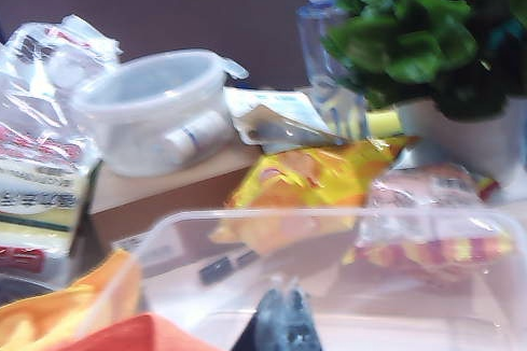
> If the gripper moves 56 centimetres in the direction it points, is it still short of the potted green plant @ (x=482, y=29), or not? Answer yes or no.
no
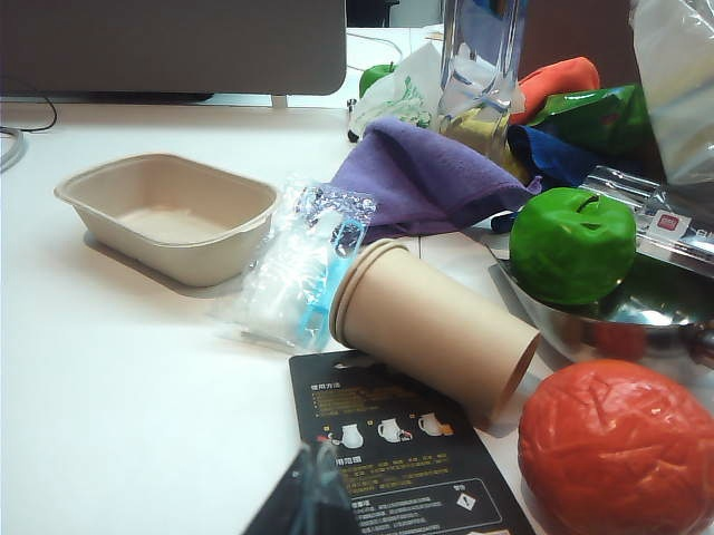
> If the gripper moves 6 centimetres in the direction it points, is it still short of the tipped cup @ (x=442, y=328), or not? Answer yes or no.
yes
